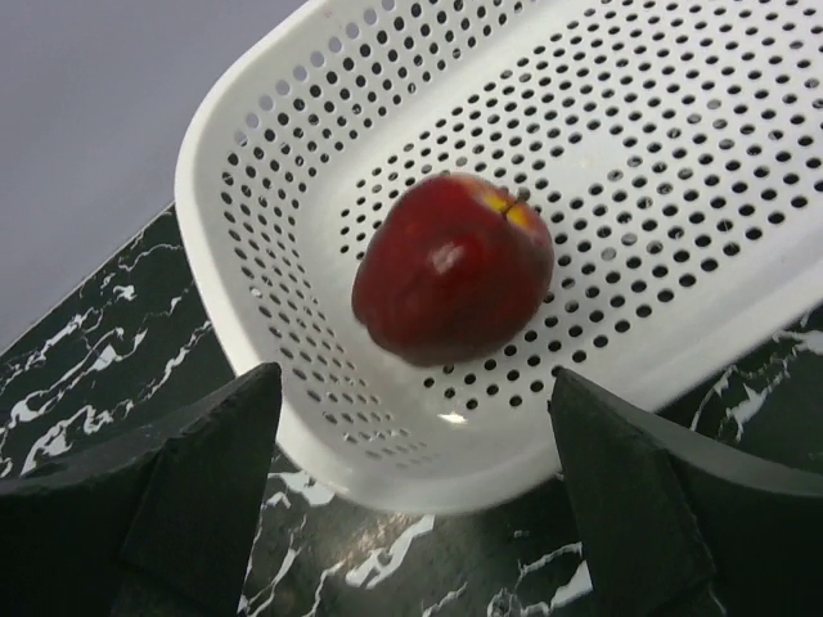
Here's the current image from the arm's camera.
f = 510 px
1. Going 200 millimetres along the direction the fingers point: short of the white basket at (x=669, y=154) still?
No
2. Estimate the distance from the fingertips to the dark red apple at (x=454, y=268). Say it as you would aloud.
Fifty-nine millimetres
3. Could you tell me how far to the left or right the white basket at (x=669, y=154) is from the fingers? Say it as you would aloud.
One hundred twenty-seven millimetres right
